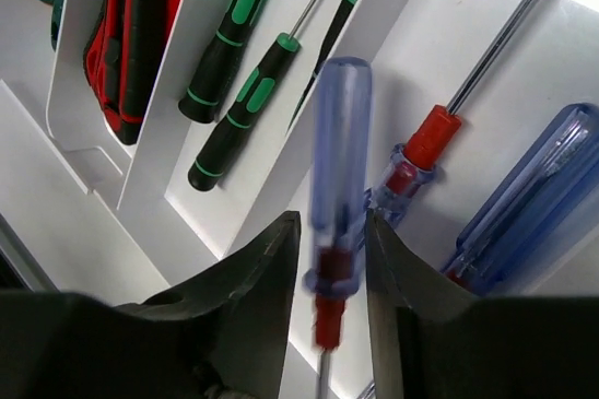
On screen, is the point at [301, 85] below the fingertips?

No.

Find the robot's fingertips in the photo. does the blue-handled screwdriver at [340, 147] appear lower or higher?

The blue-handled screwdriver at [340, 147] is higher in the photo.

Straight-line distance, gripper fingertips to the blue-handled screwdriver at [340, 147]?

Estimated at 1.1 in.

